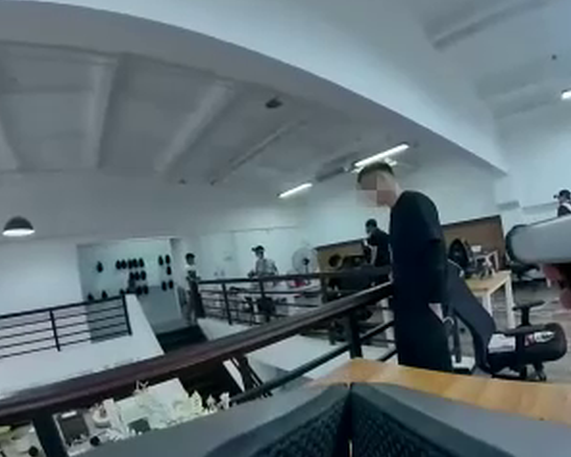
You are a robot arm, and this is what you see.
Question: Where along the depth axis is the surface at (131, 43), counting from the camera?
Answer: 984 millimeters

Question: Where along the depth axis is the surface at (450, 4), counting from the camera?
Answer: 2118 millimeters

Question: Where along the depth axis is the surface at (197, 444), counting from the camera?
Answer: 68 millimeters

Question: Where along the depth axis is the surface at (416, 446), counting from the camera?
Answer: 62 millimeters

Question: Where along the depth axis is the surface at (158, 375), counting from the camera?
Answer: 810 millimeters

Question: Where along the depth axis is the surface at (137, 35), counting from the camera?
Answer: 957 millimeters

